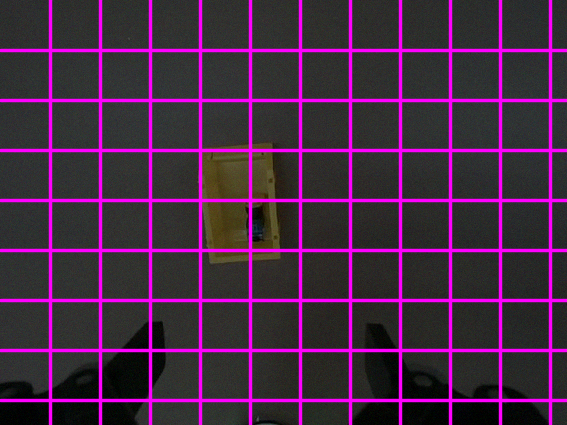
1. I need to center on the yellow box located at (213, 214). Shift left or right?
Left.
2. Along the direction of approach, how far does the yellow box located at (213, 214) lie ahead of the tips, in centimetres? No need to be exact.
Around 40 cm.
